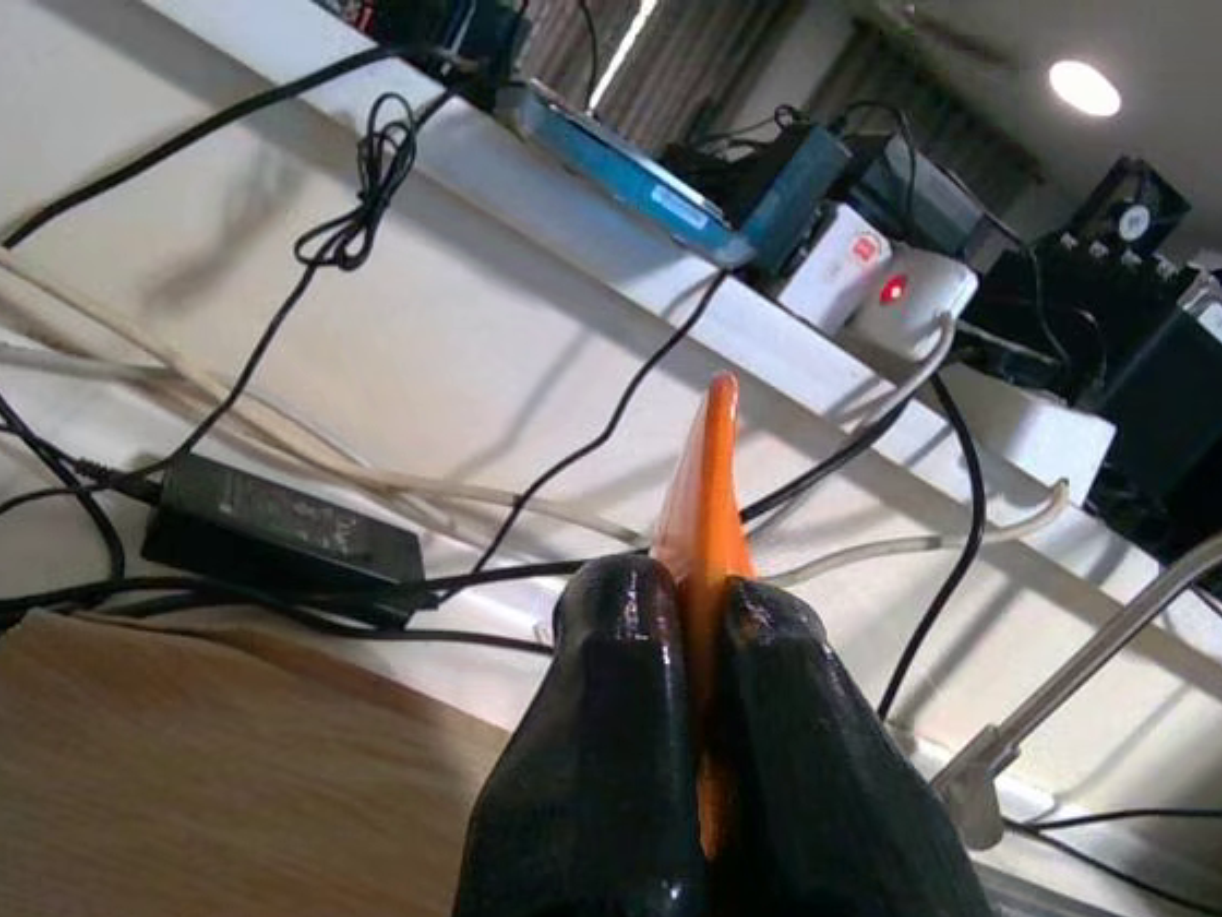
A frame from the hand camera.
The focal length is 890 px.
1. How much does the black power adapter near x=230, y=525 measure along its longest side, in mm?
Around 127 mm, longest side.
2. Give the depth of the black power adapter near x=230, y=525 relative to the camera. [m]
0.41 m from the camera.
